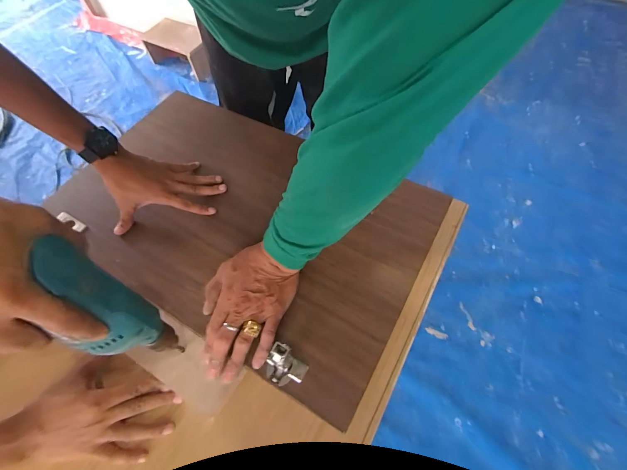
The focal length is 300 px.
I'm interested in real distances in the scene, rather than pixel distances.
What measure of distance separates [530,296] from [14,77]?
1.389 m

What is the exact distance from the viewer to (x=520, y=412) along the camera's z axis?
0.912 m

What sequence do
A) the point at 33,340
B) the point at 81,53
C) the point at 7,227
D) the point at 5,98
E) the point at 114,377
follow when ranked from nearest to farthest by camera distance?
1. the point at 7,227
2. the point at 33,340
3. the point at 5,98
4. the point at 114,377
5. the point at 81,53

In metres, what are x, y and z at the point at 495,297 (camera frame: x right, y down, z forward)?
(0.653, 0.225, 1.084)

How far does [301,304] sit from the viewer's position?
1.424 feet

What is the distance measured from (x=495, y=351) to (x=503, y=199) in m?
0.620

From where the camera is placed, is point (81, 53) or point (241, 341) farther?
point (81, 53)

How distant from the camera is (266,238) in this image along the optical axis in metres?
0.397

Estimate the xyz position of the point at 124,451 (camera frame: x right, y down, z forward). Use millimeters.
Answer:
(-232, 267, 370)

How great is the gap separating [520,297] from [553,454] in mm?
462

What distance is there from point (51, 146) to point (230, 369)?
70.90 inches

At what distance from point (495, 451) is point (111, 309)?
107.8 centimetres

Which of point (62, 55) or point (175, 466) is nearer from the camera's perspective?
point (175, 466)

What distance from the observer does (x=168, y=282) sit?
1.518ft

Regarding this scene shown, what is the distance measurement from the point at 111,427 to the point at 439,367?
3.043ft

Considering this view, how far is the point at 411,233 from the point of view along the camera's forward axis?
0.481 metres

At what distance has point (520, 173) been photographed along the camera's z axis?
1.326 meters

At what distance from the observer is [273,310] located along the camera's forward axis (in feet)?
1.355

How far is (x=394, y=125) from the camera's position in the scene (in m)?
0.190

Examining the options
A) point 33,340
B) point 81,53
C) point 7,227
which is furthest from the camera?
point 81,53

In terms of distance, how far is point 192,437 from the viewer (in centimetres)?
38.5

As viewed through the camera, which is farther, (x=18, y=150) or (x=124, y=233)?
(x=18, y=150)

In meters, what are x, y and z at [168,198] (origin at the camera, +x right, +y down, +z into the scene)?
(-0.239, -0.060, 0.496)
